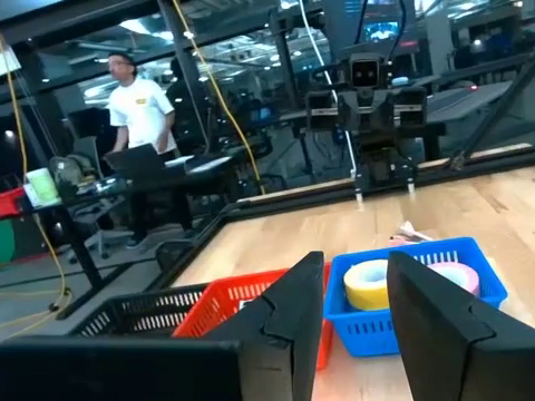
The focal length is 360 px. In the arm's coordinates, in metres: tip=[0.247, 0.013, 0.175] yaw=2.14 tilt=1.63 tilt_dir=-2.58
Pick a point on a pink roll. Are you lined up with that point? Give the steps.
Pink roll: pixel (465, 273)
Where the gripper would land if lowered straight down: below the image
Offset right in the image ≈ 0.098 m
Offset up in the image ≈ 0.203 m
Image right, in the arm's axes = (cos(yaw), sin(yaw)) = (cos(2.14), sin(2.14)) = (-0.539, 0.842)
Image up, in the arm's axes = (-sin(yaw), cos(yaw)) = (-0.842, -0.539)
Move = offset right · image right + offset up · image up = 0.098 · (-0.539, 0.842) + 0.203 · (-0.842, -0.539) = (-0.224, -0.027) m
Target = tip + move = (0.247, 0.013) + (-0.224, -0.027) = (0.023, -0.014) m
Length of the move = √((-0.224)² + (-0.027)²) = 0.226 m
Lined up (within 0.02 m)? 0.226 ≥ 0.02, so no
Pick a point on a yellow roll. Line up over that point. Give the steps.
Yellow roll: pixel (366, 276)
Where the gripper would land if lowered straight down: below the image
Offset right in the image ≈ 0.007 m
Offset up in the image ≈ 0.235 m
Image right, in the arm's axes = (cos(yaw), sin(yaw)) = (cos(2.14), sin(2.14)) = (-0.539, 0.842)
Image up, in the arm's axes = (-sin(yaw), cos(yaw)) = (-0.842, -0.539)
Move = offset right · image right + offset up · image up = 0.007 · (-0.539, 0.842) + 0.235 · (-0.842, -0.539) = (-0.202, -0.121) m
Target = tip + move = (0.247, 0.013) + (-0.202, -0.121) = (0.045, -0.108) m
Length of the move = √((-0.202)² + (-0.121)²) = 0.235 m
Lined up already (within 0.02 m)? 0.235 ≥ 0.02, so no
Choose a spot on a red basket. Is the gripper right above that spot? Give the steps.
Red basket: pixel (232, 290)
Where the gripper would land if lowered straight down: below the image
Offset right in the image ≈ -0.151 m
Offset up in the image ≈ 0.282 m
Image right, in the arm's axes = (cos(yaw), sin(yaw)) = (cos(2.14), sin(2.14)) = (-0.539, 0.842)
Image up, in the arm's axes = (-sin(yaw), cos(yaw)) = (-0.842, -0.539)
Move = offset right · image right + offset up · image up = -0.151 · (-0.539, 0.842) + 0.282 · (-0.842, -0.539) = (-0.156, -0.279) m
Target = tip + move = (0.247, 0.013) + (-0.156, -0.279) = (0.091, -0.266) m
Length of the move = √((-0.156)² + (-0.279)²) = 0.320 m
Lined up (within 0.02 m)? 0.320 ≥ 0.02, so no
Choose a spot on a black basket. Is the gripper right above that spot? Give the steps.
Black basket: pixel (145, 315)
Where the gripper would land if lowered straight down: below the image
Offset right in the image ≈ -0.275 m
Offset up in the image ≈ 0.295 m
Image right, in the arm's axes = (cos(yaw), sin(yaw)) = (cos(2.14), sin(2.14)) = (-0.539, 0.842)
Image up, in the arm's axes = (-sin(yaw), cos(yaw)) = (-0.842, -0.539)
Move = offset right · image right + offset up · image up = -0.275 · (-0.539, 0.842) + 0.295 · (-0.842, -0.539) = (-0.100, -0.391) m
Target = tip + move = (0.247, 0.013) + (-0.100, -0.391) = (0.147, -0.378) m
Length of the move = √((-0.100)² + (-0.391)²) = 0.404 m
Lined up (within 0.02 m)? 0.404 ≥ 0.02, so no
